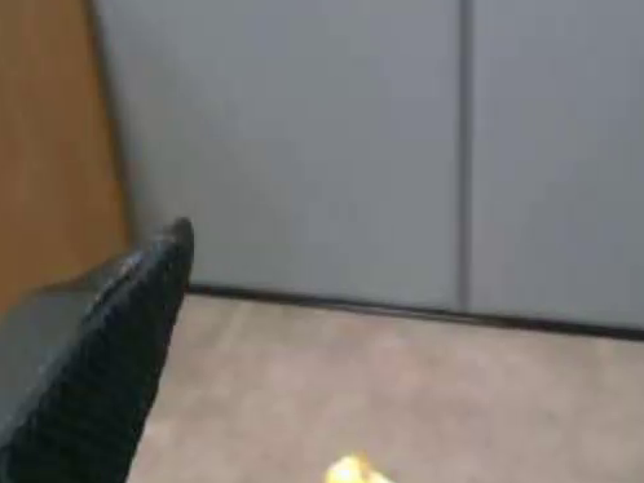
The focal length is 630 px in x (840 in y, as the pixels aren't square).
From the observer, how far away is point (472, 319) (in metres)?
0.984

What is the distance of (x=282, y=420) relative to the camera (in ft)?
2.818

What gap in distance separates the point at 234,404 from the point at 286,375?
3.22 inches

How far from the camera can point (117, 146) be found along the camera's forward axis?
3.481ft

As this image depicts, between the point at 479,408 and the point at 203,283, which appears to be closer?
the point at 479,408

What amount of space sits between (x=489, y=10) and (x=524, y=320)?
0.372m

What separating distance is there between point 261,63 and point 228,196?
188 millimetres

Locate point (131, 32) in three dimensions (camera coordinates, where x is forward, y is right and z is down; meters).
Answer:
(0.973, -0.276, -0.232)

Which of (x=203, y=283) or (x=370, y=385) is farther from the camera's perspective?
(x=203, y=283)

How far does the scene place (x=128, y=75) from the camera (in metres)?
1.002

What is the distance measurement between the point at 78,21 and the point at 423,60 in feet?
1.595

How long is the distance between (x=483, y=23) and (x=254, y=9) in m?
0.318

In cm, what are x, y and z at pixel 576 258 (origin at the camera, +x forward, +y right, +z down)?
(88.8, 37.5, 1.9)

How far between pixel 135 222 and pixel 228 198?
18.5 centimetres

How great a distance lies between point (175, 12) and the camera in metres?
0.936

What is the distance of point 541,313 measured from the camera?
94.2 centimetres

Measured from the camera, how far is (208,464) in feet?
2.676

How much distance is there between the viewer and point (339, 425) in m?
0.843

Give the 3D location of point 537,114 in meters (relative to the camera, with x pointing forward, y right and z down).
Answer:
(0.823, 0.292, -0.130)

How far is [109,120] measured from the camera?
40.88 inches
